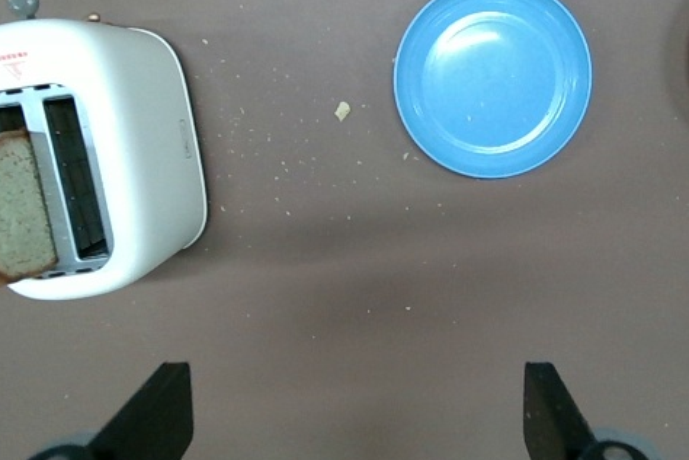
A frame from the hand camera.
Tool tip moves 12 centimeters along its heading. Still short of the toaster near [95, 89] afterwards? Return JSON.
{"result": true}

Give the lateral move that would center the gripper on the toaster near [95, 89]. [cm] Return JSON. Use signs: + is left.
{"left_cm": 21.9}

Is moving up or moving down in the wrist cam view what aims the gripper at the toaster near [95, 89]? Return JSON.
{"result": "up"}

